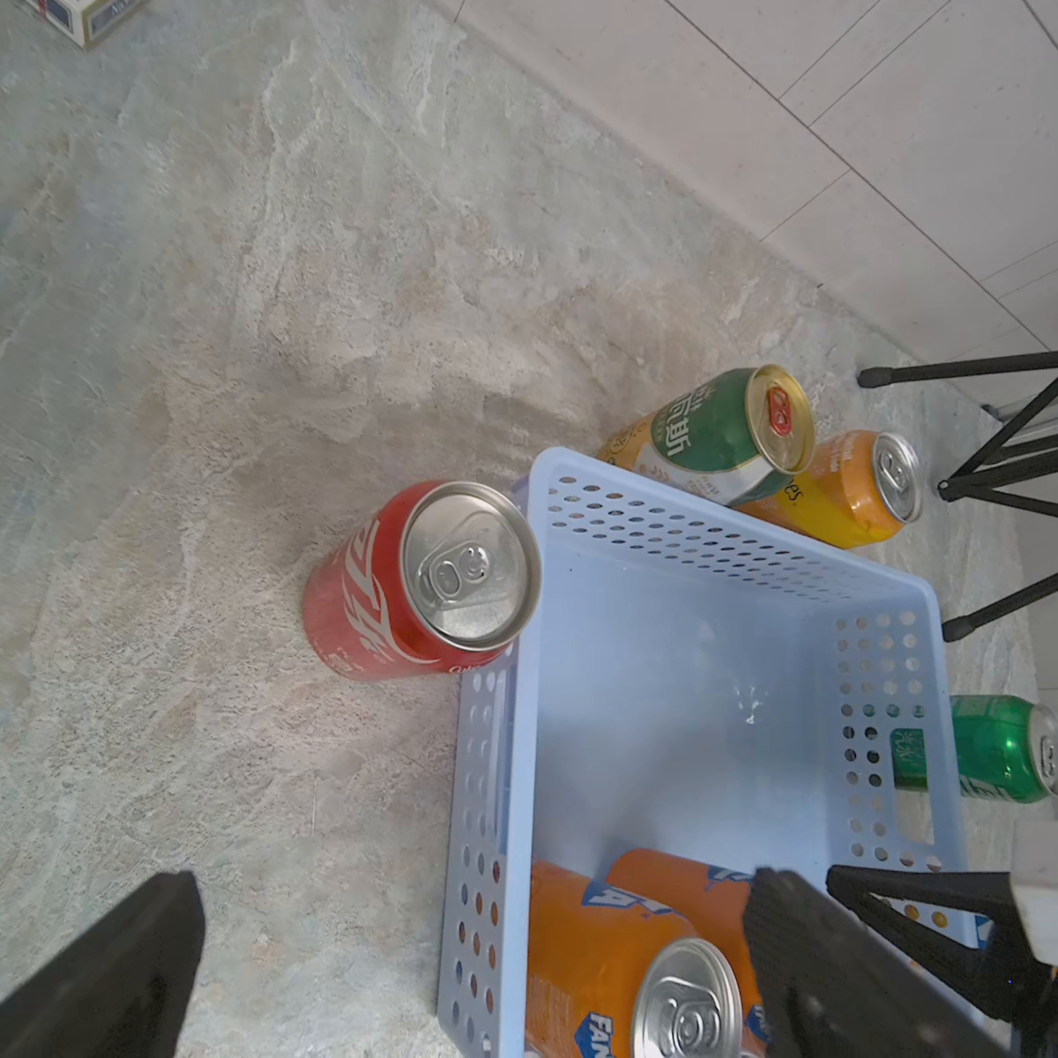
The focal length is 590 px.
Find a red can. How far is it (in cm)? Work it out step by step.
Location: (422, 597)
Edges: (366, 524), (488, 661)
Span in pixels = √((488 − 366)² + (661 − 524)²) = 183 px
True span ≈ 5.9 cm
Distance = focal length × true span / span in pixels = 590 × 5.9 / 183 = 19.0 cm
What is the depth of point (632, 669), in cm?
36.2
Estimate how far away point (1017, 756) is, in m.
0.367
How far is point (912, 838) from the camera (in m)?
0.404
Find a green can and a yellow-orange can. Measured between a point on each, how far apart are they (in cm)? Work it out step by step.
Green can: at (727, 443), depth ≈ 29.1 cm
Yellow-orange can: at (628, 982), depth ≈ 20.0 cm
Gap in the image plane ≈ 20.0 cm
Depth gap = 29.1 − 20.0 = 9.1 cm
Total distance = √(gap in the image plane² + depth gap²) = √(20.0² + 9.1²) = 22.0 cm
